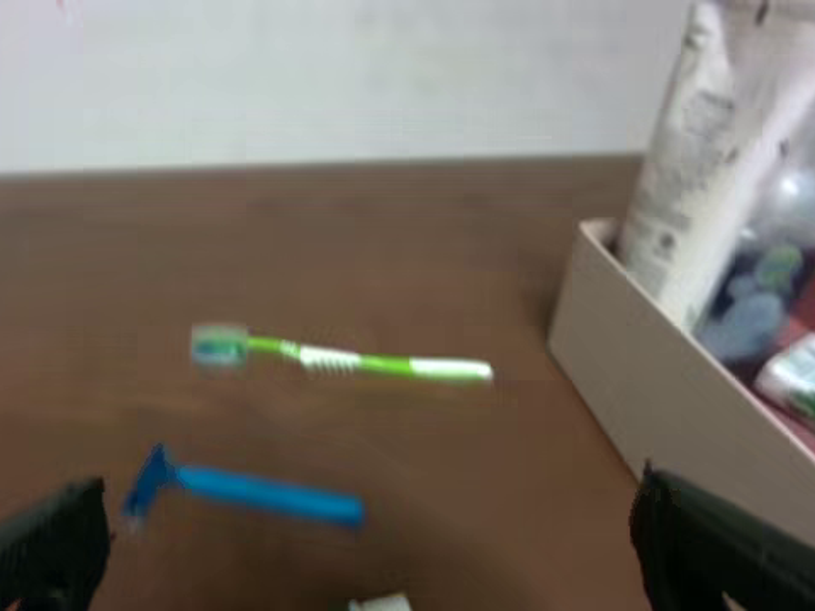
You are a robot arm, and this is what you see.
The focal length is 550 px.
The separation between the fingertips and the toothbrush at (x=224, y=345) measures 27.6 centimeters.
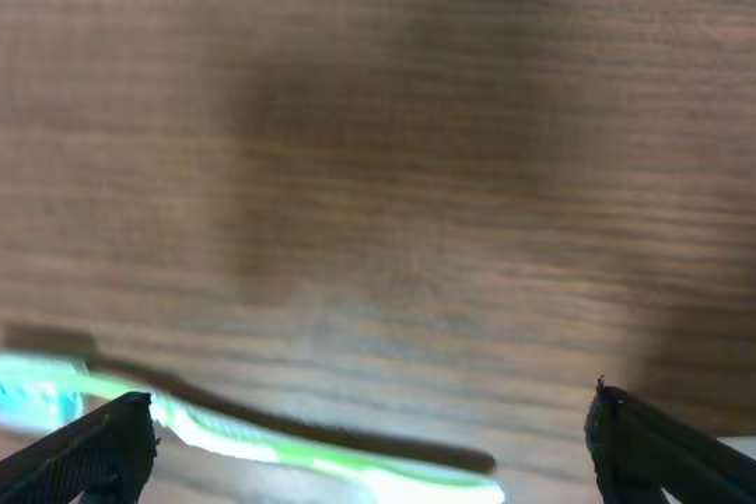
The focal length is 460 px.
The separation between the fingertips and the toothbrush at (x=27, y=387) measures 13.4 centimeters.
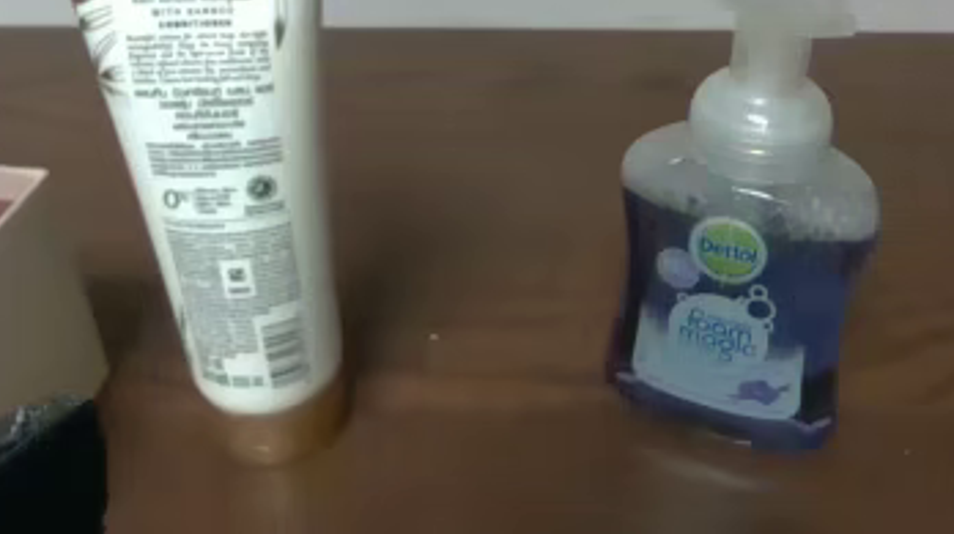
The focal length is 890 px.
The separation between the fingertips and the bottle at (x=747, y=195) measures 18.9 centimeters.
